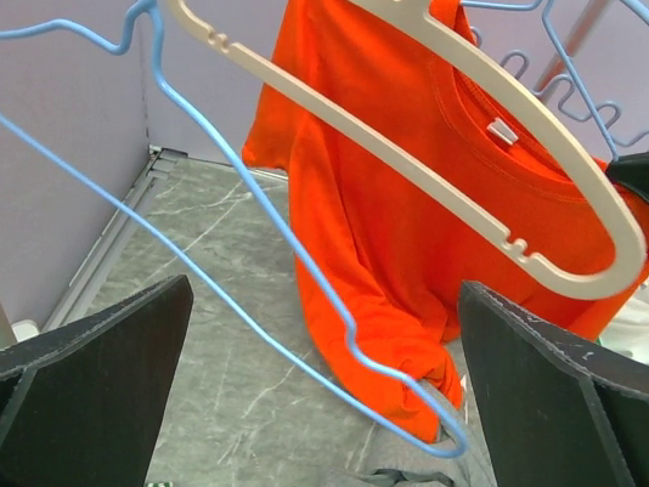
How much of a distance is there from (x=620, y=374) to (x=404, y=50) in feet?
1.28

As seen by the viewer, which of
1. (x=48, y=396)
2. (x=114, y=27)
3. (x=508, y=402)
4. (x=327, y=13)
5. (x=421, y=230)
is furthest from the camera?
(x=114, y=27)

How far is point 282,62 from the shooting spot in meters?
0.48

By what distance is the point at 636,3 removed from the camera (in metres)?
0.53

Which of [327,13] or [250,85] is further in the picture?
[250,85]

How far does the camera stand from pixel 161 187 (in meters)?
0.76

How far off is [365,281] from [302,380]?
14.8 cm

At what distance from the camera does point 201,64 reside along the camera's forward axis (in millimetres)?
702

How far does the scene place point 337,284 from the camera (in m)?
0.59

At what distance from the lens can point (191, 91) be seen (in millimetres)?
739

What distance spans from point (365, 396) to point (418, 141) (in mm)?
291

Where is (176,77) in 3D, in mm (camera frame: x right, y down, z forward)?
(-225, -254, 725)

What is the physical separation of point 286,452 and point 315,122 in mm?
370

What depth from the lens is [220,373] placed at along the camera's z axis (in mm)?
589

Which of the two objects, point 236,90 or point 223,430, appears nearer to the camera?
point 223,430

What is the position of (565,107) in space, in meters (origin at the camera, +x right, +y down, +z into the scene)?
(0.339, -0.191, 0.648)

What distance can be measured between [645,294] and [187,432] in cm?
65.6

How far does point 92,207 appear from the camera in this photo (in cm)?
67.5

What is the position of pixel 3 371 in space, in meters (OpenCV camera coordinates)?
(-0.051, 0.020, 0.077)

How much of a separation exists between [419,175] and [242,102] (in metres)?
0.45

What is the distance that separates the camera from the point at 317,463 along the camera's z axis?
0.54m

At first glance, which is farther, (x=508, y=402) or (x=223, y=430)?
(x=223, y=430)

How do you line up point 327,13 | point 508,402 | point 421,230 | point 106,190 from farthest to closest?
1. point 106,190
2. point 421,230
3. point 327,13
4. point 508,402
